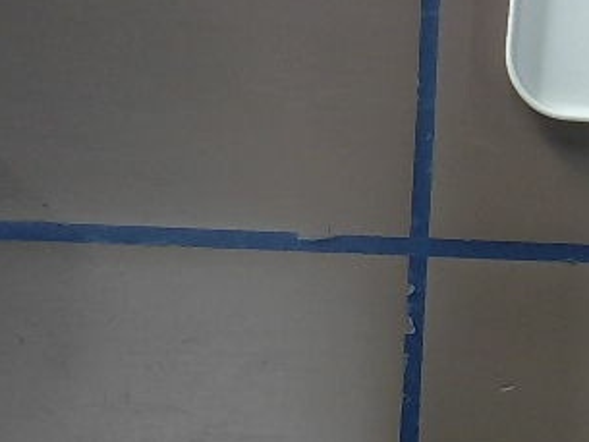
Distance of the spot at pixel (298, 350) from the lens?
48 centimetres

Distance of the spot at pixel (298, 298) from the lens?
48 centimetres

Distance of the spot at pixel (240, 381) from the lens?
48 centimetres

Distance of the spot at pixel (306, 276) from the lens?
48 centimetres

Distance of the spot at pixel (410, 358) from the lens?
47 centimetres

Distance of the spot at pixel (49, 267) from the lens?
49 centimetres

